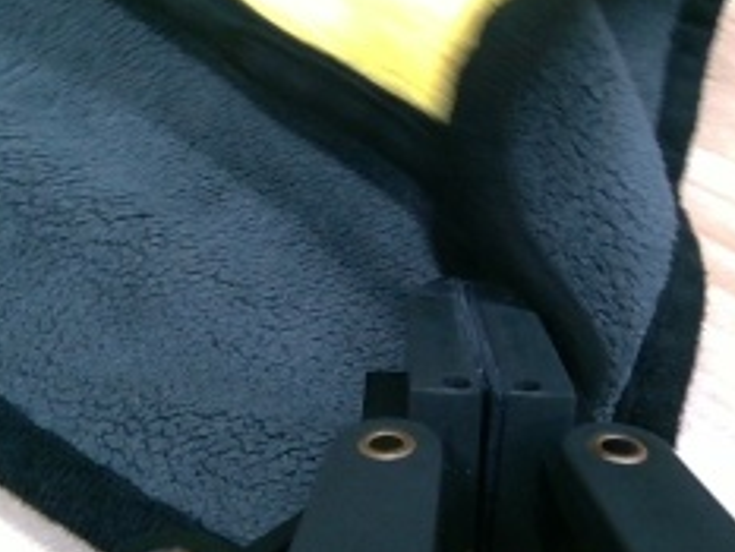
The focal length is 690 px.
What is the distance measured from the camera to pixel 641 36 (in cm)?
15.8

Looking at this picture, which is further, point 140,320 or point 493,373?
point 140,320

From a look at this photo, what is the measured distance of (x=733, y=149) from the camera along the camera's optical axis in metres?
0.147

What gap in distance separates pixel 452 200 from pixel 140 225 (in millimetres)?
51

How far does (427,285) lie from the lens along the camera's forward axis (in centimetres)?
10.9

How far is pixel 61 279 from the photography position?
0.104 meters

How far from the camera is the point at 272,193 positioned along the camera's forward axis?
0.396ft

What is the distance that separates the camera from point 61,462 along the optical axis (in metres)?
0.091

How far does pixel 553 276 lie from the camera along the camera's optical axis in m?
0.100

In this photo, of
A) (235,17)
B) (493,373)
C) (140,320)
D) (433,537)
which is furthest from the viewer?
(235,17)

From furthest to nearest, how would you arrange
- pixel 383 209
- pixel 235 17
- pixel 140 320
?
1. pixel 235 17
2. pixel 383 209
3. pixel 140 320

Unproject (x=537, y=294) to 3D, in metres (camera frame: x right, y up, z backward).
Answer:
(0.025, -0.003, -0.099)

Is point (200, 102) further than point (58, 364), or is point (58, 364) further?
point (200, 102)

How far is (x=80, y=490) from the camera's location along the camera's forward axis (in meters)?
0.089

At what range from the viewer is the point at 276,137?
130 millimetres

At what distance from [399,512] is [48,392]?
58 mm

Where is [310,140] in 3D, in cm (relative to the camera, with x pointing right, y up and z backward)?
(-1.0, 2.5, -13.1)

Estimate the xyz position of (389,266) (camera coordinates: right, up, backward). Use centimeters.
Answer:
(0.4, 0.1, -11.3)

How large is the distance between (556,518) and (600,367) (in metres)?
0.030

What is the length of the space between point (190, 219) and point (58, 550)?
5.2 cm

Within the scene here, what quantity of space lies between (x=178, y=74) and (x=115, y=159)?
26 millimetres

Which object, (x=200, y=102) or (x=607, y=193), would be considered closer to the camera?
(x=607, y=193)

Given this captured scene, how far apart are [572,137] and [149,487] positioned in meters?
0.083
